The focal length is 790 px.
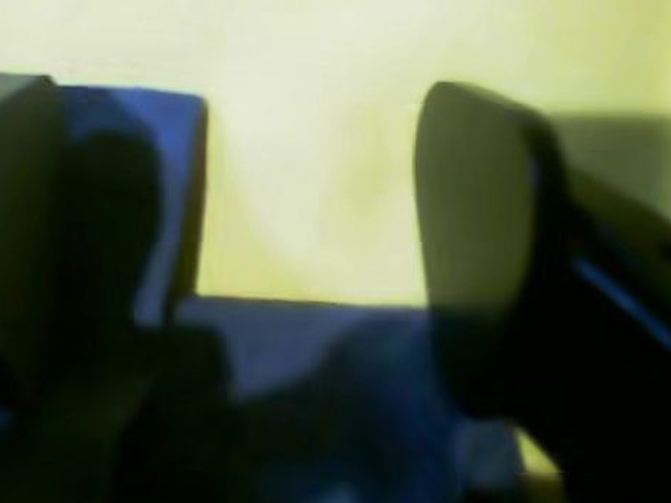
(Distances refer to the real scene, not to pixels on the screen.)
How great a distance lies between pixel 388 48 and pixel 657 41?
1.52 inches

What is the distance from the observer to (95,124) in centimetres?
12.0

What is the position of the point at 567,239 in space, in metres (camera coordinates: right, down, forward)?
(0.023, -0.001, 0.083)

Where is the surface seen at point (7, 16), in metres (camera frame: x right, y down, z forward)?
(-0.053, -0.038, 0.120)

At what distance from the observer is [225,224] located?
12.4cm

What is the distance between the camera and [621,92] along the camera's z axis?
0.121 meters

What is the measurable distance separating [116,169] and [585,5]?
0.075m

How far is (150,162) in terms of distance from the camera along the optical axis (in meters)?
0.120

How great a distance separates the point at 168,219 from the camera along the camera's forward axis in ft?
0.395

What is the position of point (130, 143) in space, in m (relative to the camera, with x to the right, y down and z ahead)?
(-0.032, -0.017, 0.120)

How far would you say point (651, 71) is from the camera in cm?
12.1

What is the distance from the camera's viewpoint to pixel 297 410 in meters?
0.116

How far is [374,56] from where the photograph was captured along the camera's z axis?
121 millimetres

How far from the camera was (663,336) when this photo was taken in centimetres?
7.3
